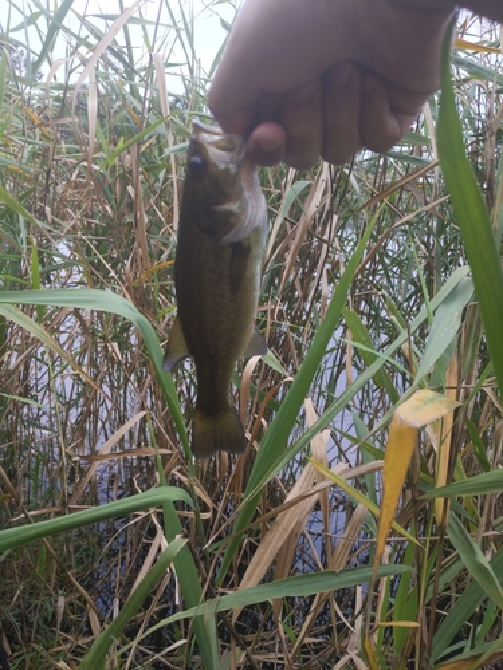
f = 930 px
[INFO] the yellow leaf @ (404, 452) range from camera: 63.3 cm.
